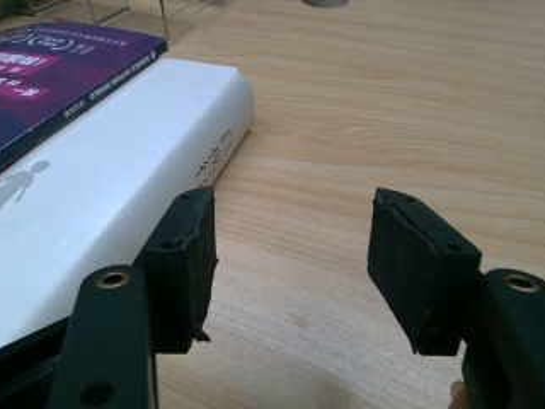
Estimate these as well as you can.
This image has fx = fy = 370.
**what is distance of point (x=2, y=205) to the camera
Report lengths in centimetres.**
Its depth is about 13.0 cm.

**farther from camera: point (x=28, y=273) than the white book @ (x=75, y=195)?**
No.

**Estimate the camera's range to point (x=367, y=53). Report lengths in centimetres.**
I'd say 30.3 cm.

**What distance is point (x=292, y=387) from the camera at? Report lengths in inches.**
I'd say 4.9 in.

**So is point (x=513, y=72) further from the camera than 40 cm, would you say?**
No.

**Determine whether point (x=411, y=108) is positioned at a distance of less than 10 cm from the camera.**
No.

